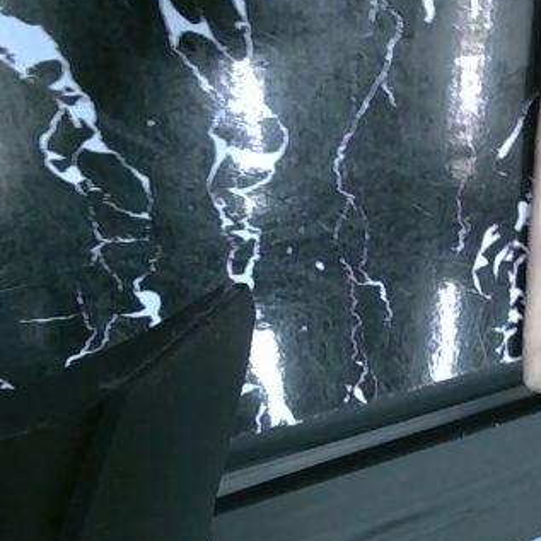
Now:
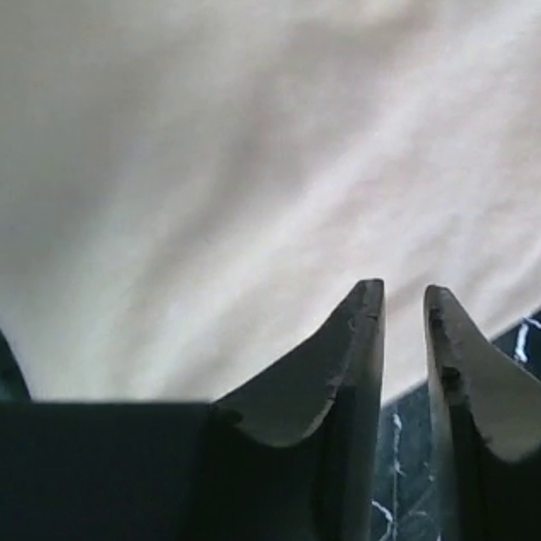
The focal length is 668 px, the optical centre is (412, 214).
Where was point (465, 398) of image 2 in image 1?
on the gripper
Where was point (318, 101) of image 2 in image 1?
out of view
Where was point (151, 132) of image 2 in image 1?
out of view
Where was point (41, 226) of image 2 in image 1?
out of view
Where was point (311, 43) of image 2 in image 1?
out of view
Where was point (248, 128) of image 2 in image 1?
out of view
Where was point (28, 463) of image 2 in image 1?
on the gripper
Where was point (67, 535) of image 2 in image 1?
on the gripper
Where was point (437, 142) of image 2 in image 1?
out of view
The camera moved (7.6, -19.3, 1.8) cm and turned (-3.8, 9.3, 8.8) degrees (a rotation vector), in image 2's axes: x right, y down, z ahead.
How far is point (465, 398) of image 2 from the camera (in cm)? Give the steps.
In image 1: it moves with the camera, so can't triangulate
Depth ≈ 8.3 cm
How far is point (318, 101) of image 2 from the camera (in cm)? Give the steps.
In image 1: out of view, so can't triangulate
Depth ≈ 17.5 cm
